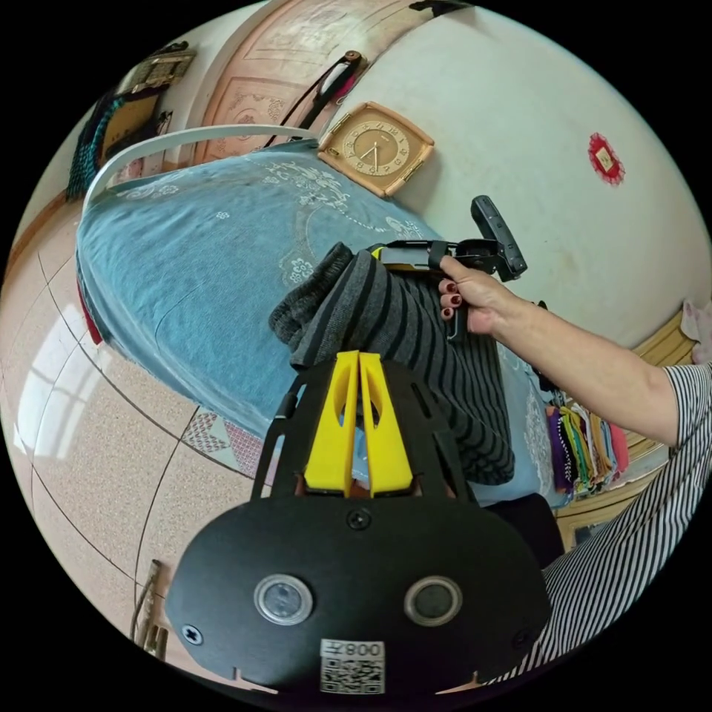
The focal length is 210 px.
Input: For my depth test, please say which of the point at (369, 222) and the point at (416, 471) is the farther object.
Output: point at (369, 222)
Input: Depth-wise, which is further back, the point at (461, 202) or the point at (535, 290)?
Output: point at (535, 290)
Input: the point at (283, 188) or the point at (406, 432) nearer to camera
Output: point at (406, 432)
